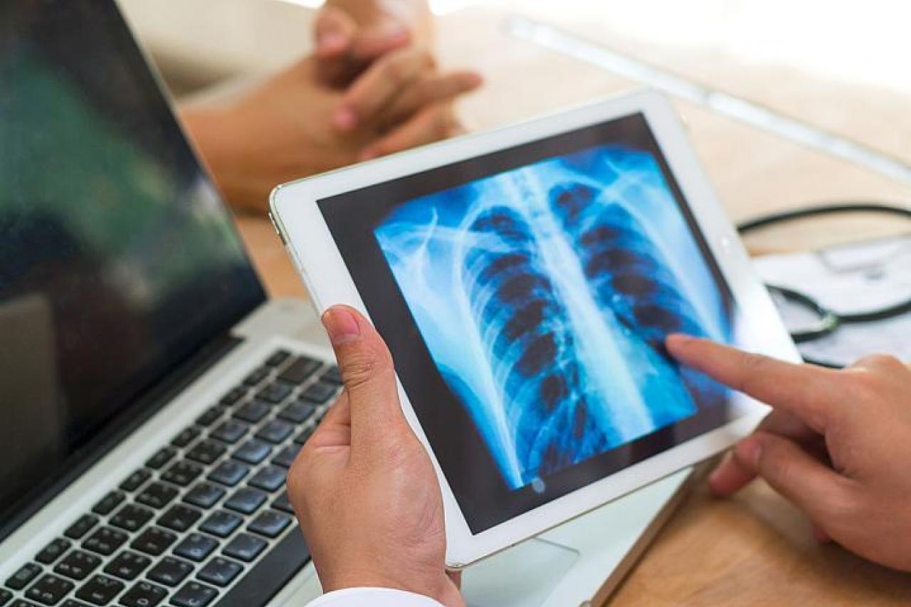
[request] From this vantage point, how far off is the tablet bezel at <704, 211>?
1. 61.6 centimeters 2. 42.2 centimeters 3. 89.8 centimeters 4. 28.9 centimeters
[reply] 3
